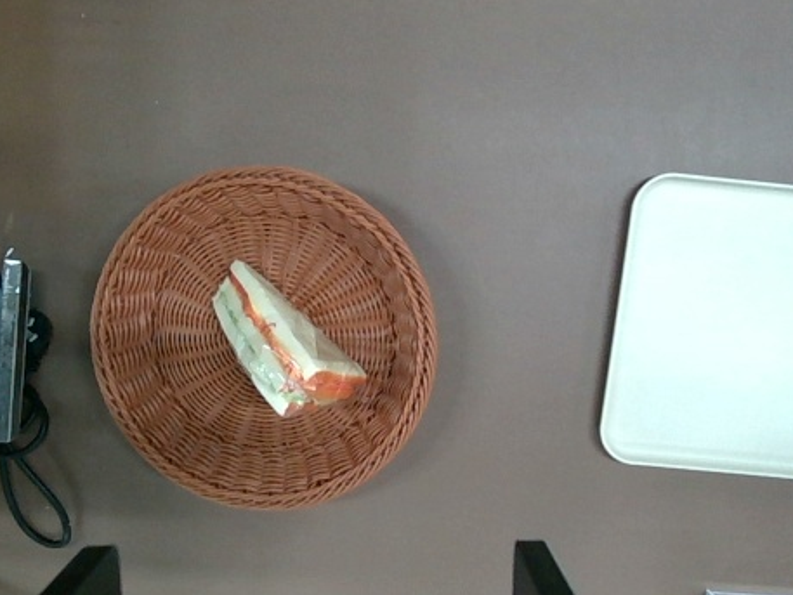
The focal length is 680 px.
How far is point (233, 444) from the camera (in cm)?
62.2
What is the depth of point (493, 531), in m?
0.649
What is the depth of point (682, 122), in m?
0.585
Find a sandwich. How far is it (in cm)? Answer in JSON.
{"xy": [285, 342], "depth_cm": 51.2}
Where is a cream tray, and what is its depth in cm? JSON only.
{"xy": [792, 328], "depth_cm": 61.1}
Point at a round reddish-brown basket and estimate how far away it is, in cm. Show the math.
Pixel: (157, 406)
Endpoints: (91, 339), (436, 339)
Apparent span = 436 - 91 = 345 px
Physical span ≈ 29.0 cm
Distance = focal length * physical span / apparent span = 680 * 29.0 / 345 = 57.2 cm
